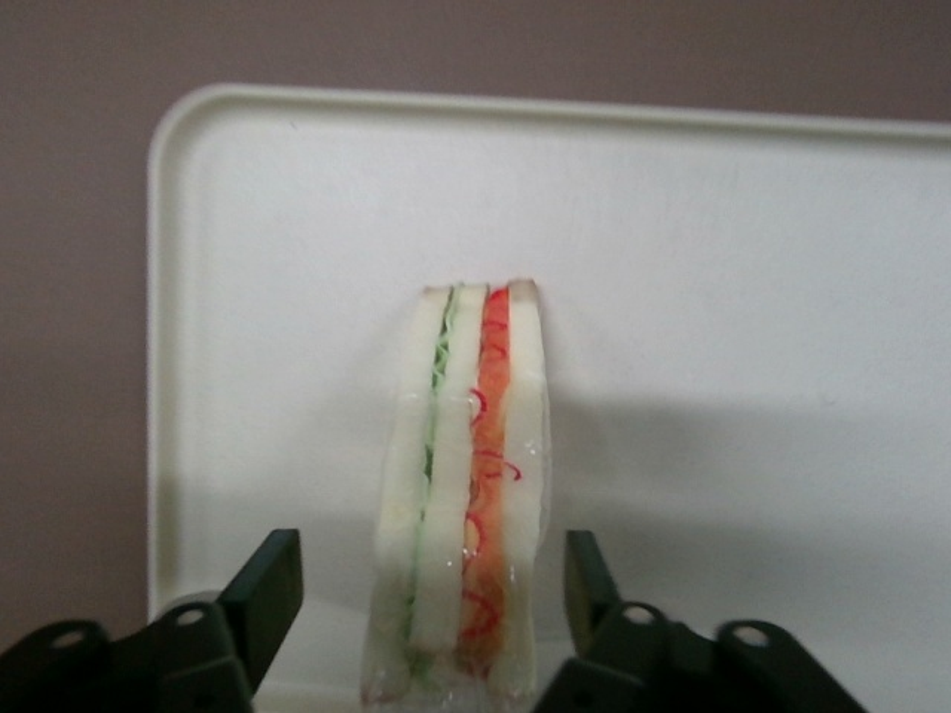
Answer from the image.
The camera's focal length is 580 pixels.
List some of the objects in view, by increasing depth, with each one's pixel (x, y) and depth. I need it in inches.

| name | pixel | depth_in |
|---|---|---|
| wrapped sandwich | [465, 468] | 6.9 |
| white plastic tray | [748, 334] | 9.2 |

